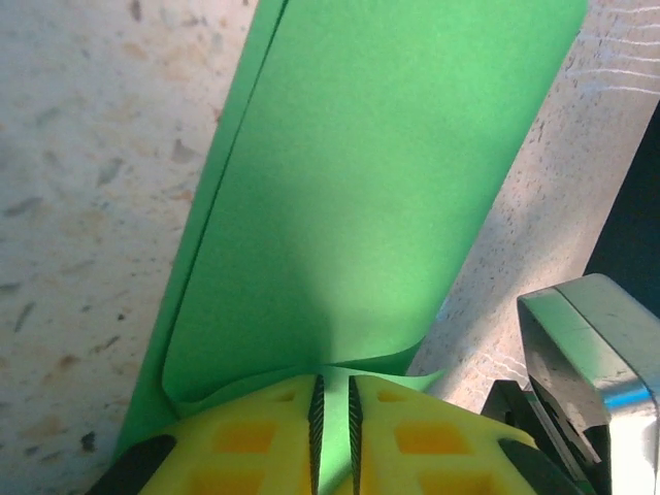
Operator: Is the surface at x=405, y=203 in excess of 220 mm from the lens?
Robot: Nope.
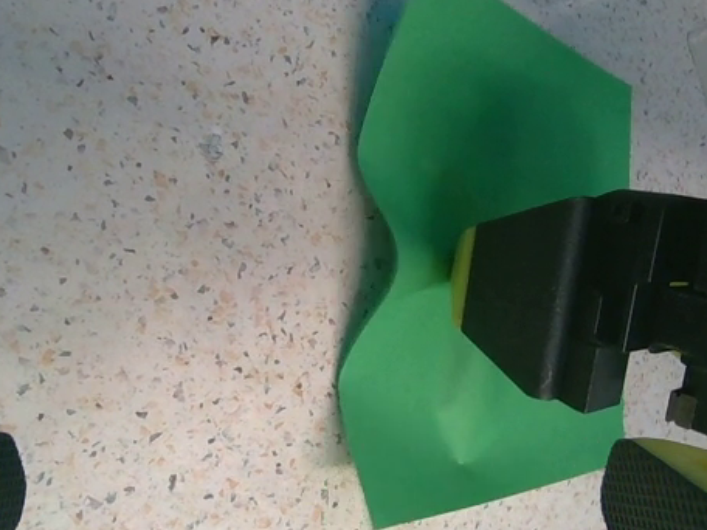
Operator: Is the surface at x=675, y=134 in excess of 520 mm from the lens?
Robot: Nope.
